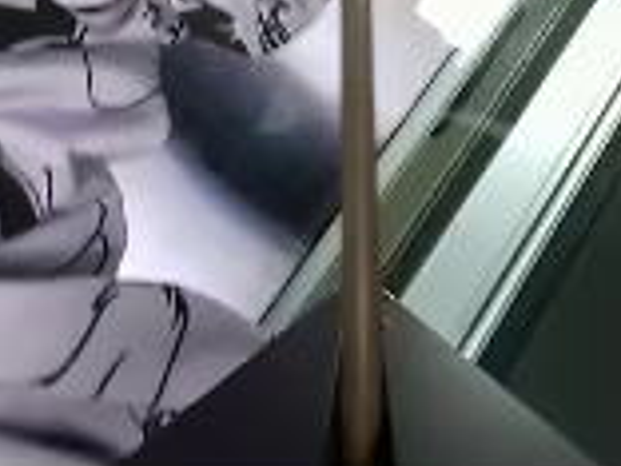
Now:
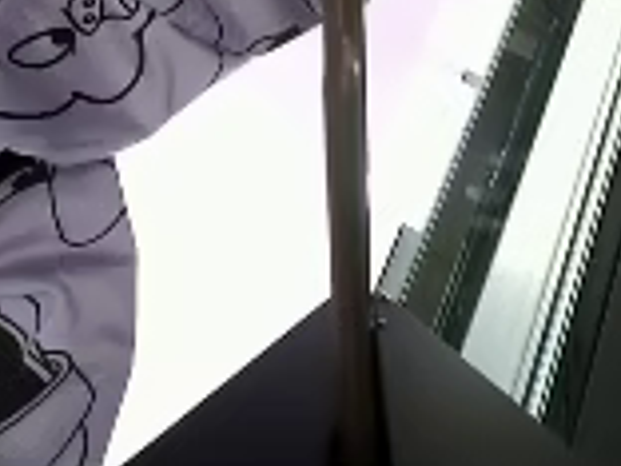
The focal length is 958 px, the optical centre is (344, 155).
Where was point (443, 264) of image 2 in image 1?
out of view
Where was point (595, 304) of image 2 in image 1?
out of view
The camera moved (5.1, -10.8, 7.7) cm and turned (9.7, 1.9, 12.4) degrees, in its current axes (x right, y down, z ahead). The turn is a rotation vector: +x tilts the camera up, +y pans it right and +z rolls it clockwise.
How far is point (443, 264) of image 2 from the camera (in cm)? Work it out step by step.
Match in image 1: out of view, so can't triangulate
Estimated depth ~ 39.8 cm
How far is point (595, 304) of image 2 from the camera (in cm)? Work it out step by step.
Match in image 1: out of view, so can't triangulate
Estimated depth ~ 38.9 cm
